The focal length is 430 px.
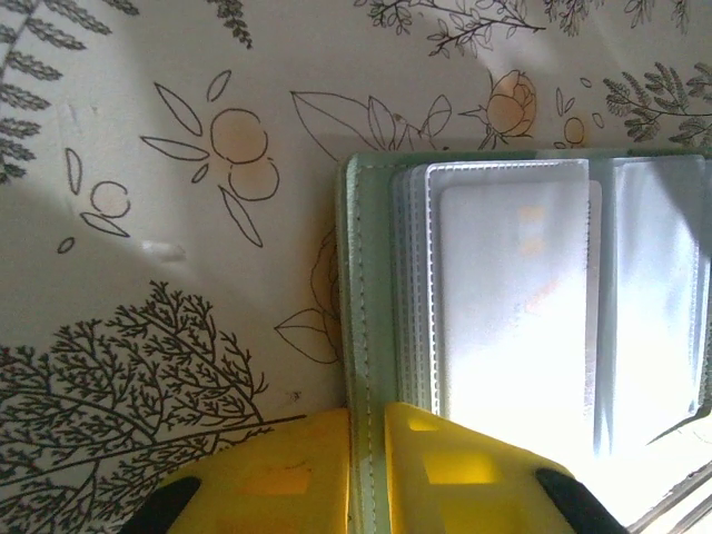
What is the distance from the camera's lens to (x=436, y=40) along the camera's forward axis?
0.325 feet

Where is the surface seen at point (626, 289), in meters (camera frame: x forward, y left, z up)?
(0.132, -0.082, -0.007)

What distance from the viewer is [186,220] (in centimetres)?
7.7

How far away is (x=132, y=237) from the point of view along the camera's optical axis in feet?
0.240

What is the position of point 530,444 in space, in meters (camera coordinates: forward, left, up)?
(0.111, -0.044, -0.046)

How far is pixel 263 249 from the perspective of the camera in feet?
0.276

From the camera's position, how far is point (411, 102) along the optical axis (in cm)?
9.7

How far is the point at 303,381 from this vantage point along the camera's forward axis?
0.299ft

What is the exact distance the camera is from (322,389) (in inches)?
3.68

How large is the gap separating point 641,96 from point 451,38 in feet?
0.265

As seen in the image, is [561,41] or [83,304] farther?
[561,41]

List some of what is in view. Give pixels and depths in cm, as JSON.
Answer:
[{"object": "table", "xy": [168, 279], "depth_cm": 7.7}, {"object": "card holder", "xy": [373, 279], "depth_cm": 9.0}]

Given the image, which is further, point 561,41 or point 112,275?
point 561,41

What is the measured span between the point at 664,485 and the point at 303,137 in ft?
0.650

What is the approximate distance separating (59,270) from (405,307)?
0.062 metres

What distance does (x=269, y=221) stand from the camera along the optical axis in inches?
3.32

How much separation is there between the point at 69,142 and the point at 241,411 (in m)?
0.056
